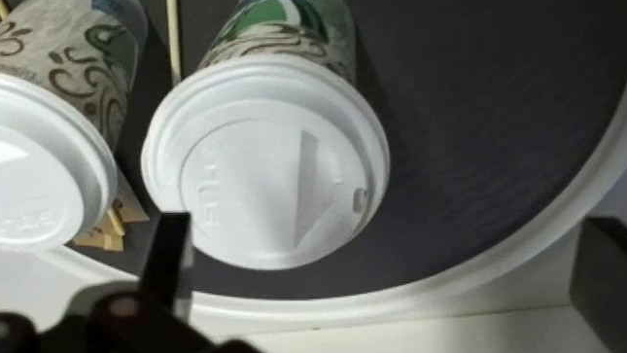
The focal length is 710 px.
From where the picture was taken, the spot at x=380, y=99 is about 387 mm away.
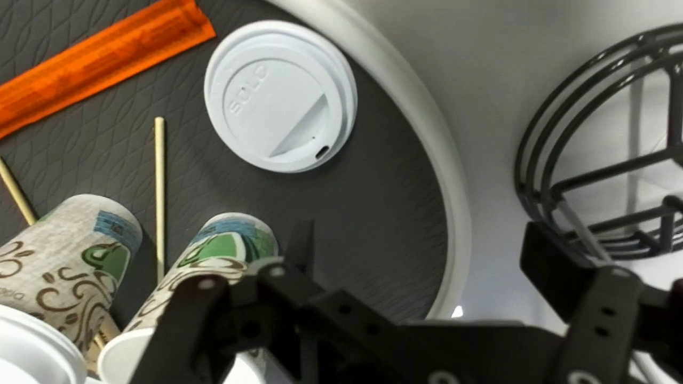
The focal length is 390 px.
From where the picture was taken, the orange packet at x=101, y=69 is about 232 mm away.
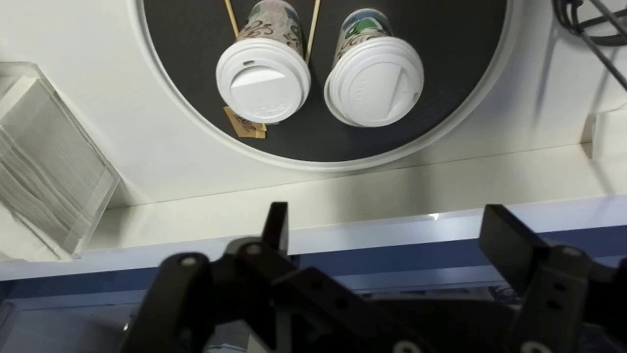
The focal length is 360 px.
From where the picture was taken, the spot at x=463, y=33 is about 425 mm away.
